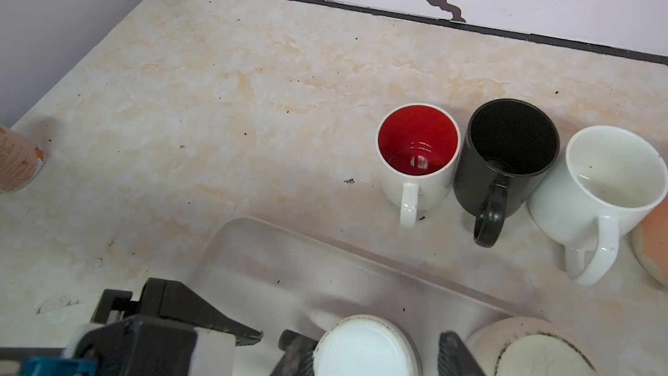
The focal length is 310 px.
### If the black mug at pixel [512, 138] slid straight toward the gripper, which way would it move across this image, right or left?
Left

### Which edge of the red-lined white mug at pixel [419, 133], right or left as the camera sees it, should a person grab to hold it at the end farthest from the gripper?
Right

